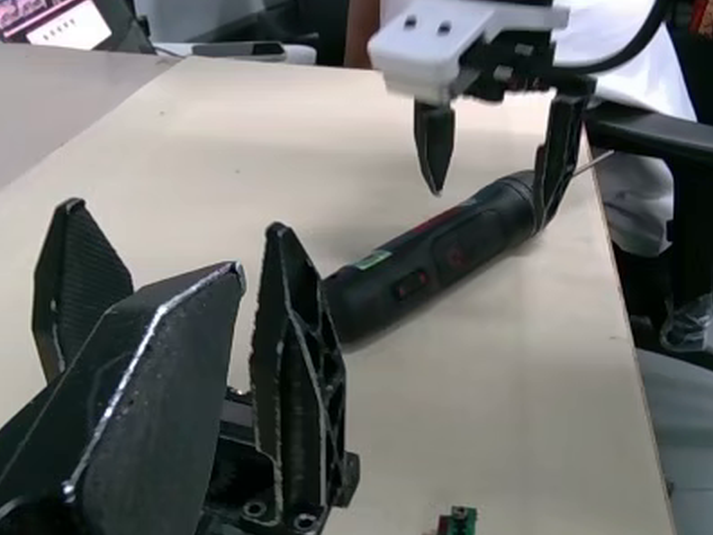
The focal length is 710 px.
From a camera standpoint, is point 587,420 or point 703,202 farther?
point 703,202

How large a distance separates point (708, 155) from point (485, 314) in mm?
552

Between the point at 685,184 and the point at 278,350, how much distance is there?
81.3 centimetres

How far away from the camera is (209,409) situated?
0.091 meters

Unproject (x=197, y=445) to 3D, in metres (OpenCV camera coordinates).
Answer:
(-0.018, 0.020, 0.085)

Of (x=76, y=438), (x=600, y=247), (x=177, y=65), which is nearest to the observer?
(x=76, y=438)

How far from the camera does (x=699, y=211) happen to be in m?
0.846

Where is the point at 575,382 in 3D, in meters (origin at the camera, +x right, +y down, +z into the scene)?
(0.098, 0.052, 0.313)

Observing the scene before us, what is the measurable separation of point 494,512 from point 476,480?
0.016 meters

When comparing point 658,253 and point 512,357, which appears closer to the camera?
point 512,357

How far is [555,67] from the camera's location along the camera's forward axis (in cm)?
33.5

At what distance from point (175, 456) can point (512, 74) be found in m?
0.292

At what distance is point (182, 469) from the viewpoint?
0.263 feet

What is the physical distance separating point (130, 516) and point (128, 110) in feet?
1.900

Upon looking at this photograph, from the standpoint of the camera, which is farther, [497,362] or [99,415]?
[497,362]

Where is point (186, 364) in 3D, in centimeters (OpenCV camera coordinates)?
(-1.9, 1.1, 8.2)

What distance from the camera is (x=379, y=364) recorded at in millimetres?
328

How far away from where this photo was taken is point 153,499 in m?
0.073

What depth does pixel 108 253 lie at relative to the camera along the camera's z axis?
0.179 metres

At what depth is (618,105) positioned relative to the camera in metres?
0.843

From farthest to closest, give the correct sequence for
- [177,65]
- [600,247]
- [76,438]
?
[177,65], [600,247], [76,438]

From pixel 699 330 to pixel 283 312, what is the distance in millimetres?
914

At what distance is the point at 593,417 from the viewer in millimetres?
295
